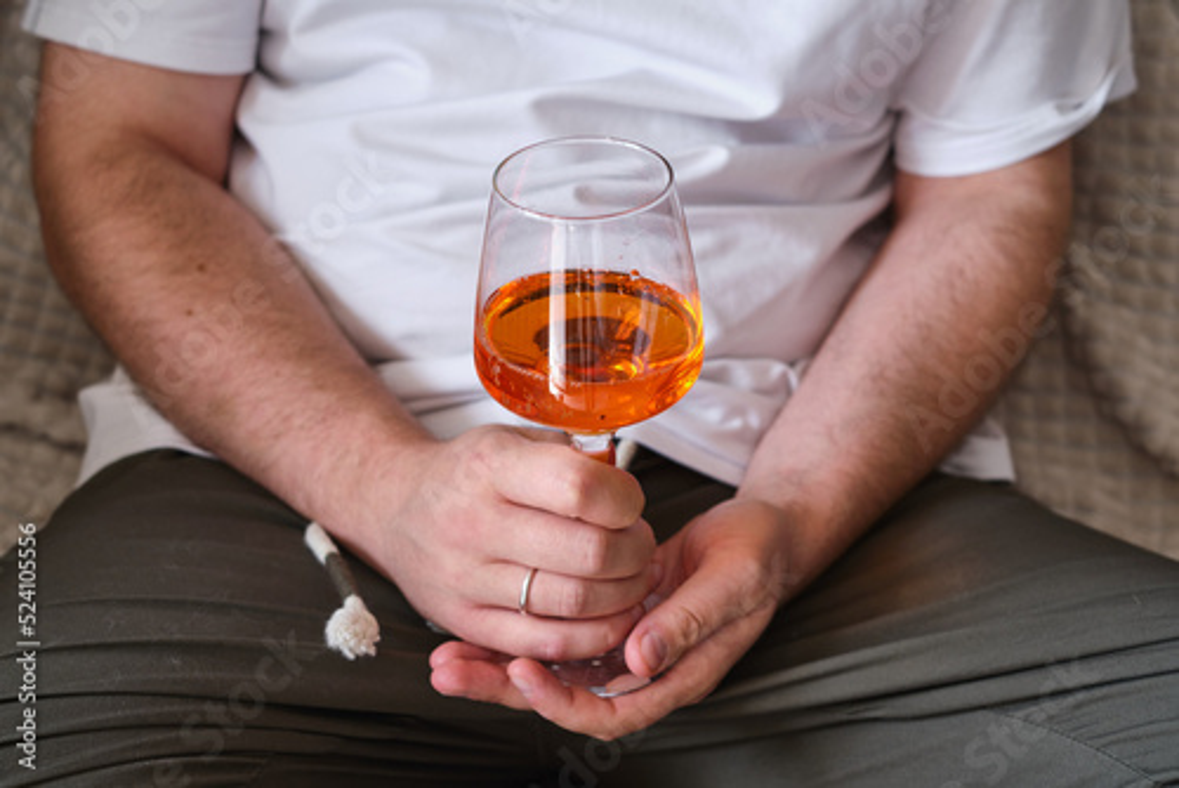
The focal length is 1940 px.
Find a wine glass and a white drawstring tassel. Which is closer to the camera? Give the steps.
Wine glass: pixel (588, 307), depth ~ 69.9 cm
White drawstring tassel: pixel (352, 612), depth ~ 79.4 cm
Compare the depths: 69.9 < 79.4
Closer to the camera: wine glass
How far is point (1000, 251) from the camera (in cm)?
93.1
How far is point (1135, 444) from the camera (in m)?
1.04
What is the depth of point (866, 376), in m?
0.89
